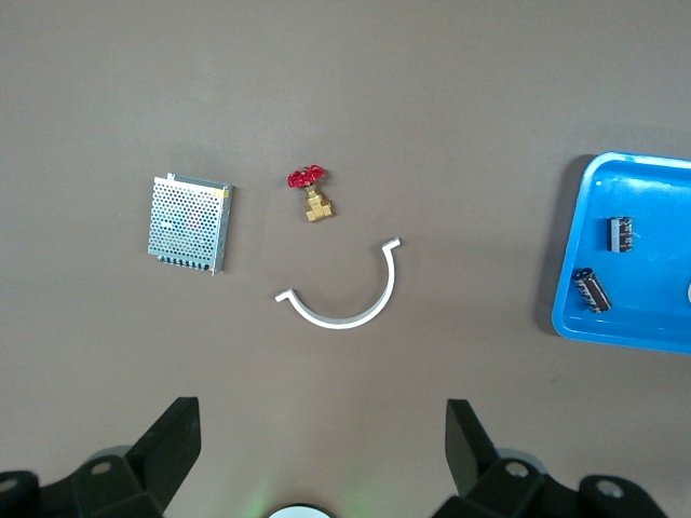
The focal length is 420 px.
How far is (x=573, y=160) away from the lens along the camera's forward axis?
580 mm

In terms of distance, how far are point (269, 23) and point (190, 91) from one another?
0.473 feet

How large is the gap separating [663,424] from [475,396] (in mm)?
297

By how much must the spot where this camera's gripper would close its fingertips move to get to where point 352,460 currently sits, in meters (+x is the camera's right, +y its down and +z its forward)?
(0.016, 0.262, 0.522)

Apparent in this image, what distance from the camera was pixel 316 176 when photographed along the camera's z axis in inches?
22.23

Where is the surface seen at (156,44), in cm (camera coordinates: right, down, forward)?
(-26.8, -30.5, 57.7)

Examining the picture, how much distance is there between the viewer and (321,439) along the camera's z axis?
26.82 inches

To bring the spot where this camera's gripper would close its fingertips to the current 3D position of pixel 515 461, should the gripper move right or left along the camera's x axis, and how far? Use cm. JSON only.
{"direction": "right", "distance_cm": 5.4}

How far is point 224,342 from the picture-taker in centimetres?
65.7

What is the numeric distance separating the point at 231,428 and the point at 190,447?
59.8cm

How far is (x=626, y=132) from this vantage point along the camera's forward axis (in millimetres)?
570

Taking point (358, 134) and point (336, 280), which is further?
point (336, 280)

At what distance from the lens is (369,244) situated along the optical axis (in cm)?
61.6

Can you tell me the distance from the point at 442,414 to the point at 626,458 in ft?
0.998

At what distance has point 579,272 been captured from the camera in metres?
0.595

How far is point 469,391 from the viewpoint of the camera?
653 millimetres

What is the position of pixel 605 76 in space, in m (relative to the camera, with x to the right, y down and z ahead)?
(0.344, -0.252, 0.557)

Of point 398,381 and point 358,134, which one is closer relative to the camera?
point 358,134

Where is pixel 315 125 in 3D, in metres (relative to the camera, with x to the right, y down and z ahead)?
(-0.047, -0.194, 0.587)

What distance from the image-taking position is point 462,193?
596 mm

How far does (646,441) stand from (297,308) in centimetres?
58.9

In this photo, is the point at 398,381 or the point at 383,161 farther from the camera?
the point at 398,381

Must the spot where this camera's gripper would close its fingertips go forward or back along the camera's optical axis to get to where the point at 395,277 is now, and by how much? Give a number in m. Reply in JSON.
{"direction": "forward", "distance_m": 0.459}

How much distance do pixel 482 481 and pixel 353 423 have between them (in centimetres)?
60.6

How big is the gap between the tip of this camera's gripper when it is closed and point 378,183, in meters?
0.472
